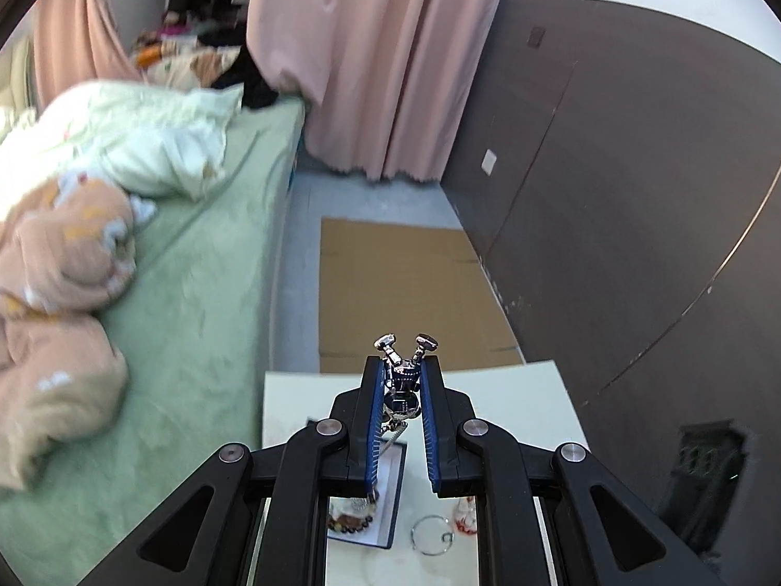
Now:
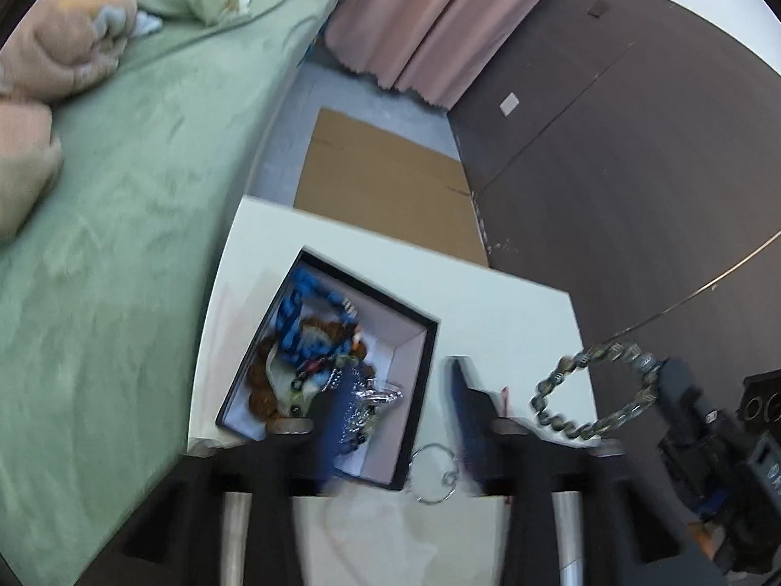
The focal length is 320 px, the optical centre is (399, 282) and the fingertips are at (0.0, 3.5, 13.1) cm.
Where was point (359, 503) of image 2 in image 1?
[380, 558]
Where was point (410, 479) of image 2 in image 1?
[414, 540]
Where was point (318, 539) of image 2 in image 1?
[359, 583]
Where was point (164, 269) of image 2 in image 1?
[228, 434]
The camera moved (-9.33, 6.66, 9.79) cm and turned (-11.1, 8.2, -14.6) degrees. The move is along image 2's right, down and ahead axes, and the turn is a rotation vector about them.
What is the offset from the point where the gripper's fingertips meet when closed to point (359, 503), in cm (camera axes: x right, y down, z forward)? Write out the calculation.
In image 1: (380, 558)
Lens distortion: too large to triangulate
Estimated depth ≈ 17.9 cm
Right of the camera ≈ -2.7 cm
Down from the camera ≈ 15.0 cm
From the fingertips = (right, down, depth) − fingertips = (-2.7, 15.0, 17.9) − (0.0, 3.5, 13.1) = (-2.7, 11.5, 4.8) cm
If I closed now, would that point be between the fingertips? no
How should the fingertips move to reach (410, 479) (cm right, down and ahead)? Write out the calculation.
In image 1: (414, 540)
Lens distortion: too large to triangulate
Estimated depth ≈ 20.5 cm
Right of the camera ≈ 0.8 cm
Down from the camera ≈ 14.6 cm
From the fingertips = (right, down, depth) − fingertips = (0.8, 14.6, 20.5) − (0.0, 3.5, 13.1) = (0.8, 11.1, 7.4) cm
If I closed now, would that point be between the fingertips? no
